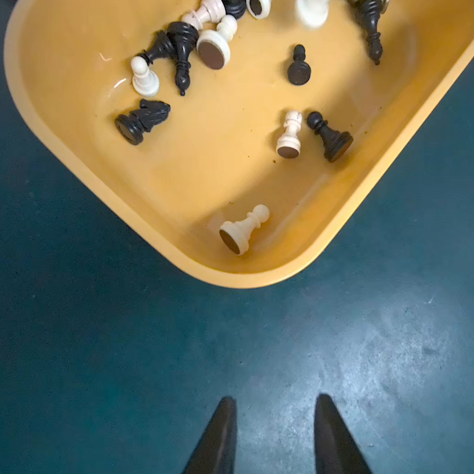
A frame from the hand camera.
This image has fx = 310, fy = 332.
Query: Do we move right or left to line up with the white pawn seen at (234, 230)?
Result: Left.
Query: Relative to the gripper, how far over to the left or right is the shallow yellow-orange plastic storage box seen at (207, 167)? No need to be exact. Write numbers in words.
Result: Left: four centimetres.
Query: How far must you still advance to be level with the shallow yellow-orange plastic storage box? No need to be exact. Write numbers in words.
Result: Thirteen centimetres.
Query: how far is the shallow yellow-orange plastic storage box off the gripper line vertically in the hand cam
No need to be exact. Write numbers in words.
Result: Up: four centimetres.
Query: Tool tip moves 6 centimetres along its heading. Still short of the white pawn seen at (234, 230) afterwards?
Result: Yes.
